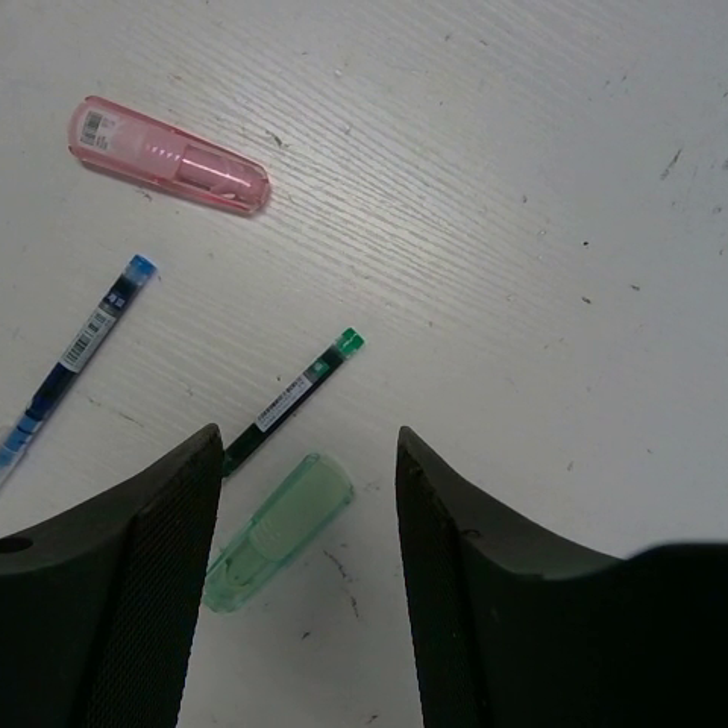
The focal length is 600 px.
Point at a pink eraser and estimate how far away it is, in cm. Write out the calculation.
Position in the image: (117, 140)
Edge pixels: (69, 122), (269, 189)
Span in the image = √((269 − 69)² + (189 − 122)²) = 211 px
True span ≈ 8.7 cm
Depth = focal length × true span ÷ span in the image = 600 × 8.7 ÷ 211 = 24.7 cm
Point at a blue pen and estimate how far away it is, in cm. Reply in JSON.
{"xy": [3, 454], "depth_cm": 26.0}
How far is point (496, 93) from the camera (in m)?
0.25
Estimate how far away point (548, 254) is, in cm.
25.9
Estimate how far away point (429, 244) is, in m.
0.26
